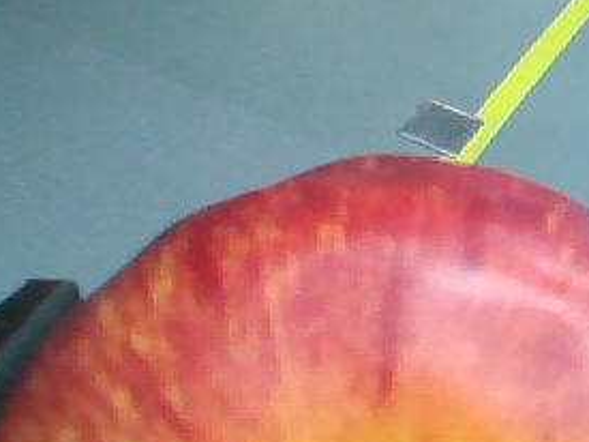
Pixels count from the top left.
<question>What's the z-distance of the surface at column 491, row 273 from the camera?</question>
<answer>Depth: 9.1 cm.</answer>
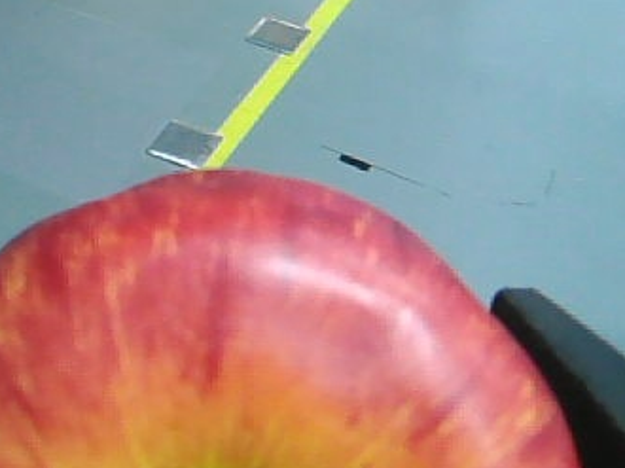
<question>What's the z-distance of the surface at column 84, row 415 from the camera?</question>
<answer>Depth: 8.7 cm.</answer>
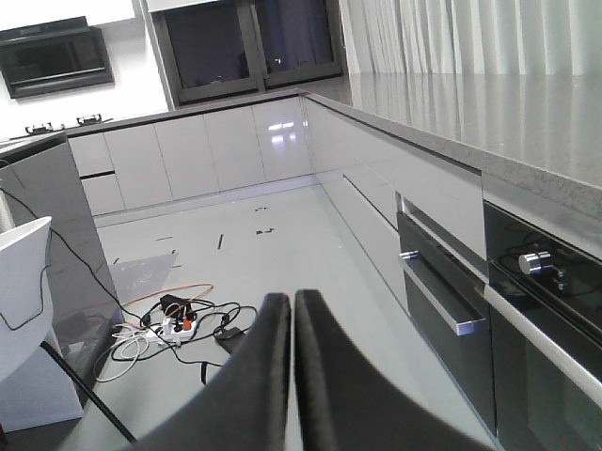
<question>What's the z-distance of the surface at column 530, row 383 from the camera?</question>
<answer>Depth: 87.4 cm.</answer>
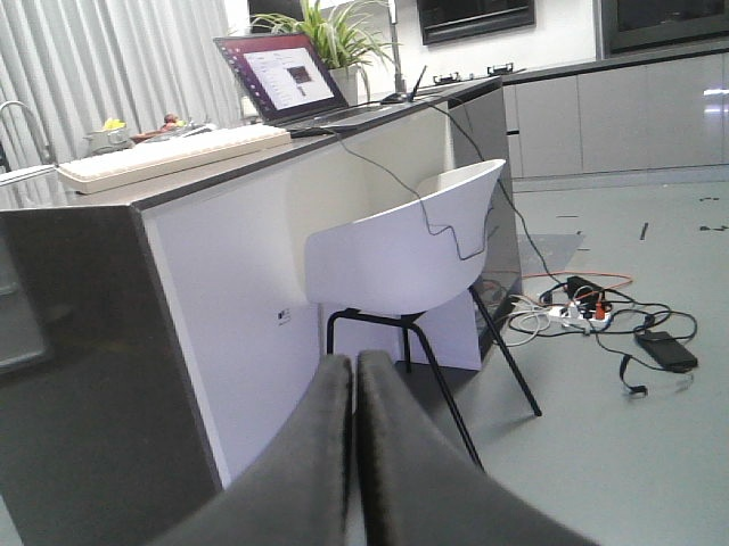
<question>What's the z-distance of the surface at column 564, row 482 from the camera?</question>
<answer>Depth: 141.0 cm.</answer>
